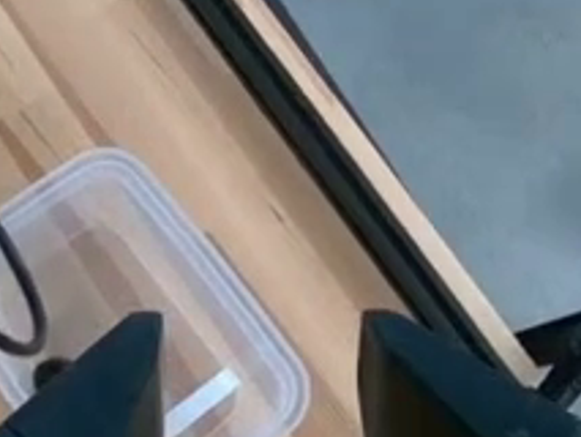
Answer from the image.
the surface at 293,157 vs the surface at 522,206 closest ... surface at 293,157
straight-line distance the surface at 293,157 to the surface at 107,217 (inches) ... 4.7
camera-to-surface at 69,91 distance (inches) ... 20.4
depth reading for the surface at 320,353 (inches) ... 19.8
measured depth of the surface at 388,64 (inches) ... 64.2
camera-to-surface at 107,217 distance (inches) ... 19.6
Euclidean the surface at 342,195–the surface at 69,91 (inches) ... 6.8
